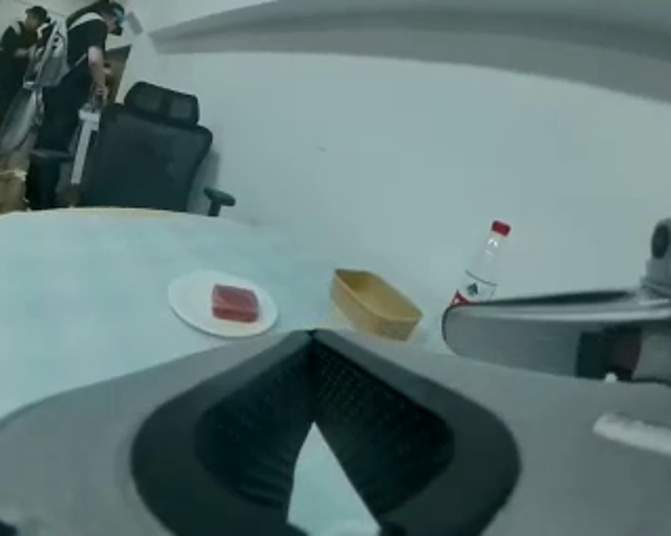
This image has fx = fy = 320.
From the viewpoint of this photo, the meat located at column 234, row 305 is 42.0 cm away.
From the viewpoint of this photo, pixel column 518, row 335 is 14.2 cm away.
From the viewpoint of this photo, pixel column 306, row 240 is 109.6 cm away.
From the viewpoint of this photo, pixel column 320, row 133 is 102.0 cm away.
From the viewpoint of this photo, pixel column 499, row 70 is 64.6 cm away.
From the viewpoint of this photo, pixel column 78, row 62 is 122.6 cm away.
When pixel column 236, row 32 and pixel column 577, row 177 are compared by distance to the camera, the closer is pixel column 577, row 177.
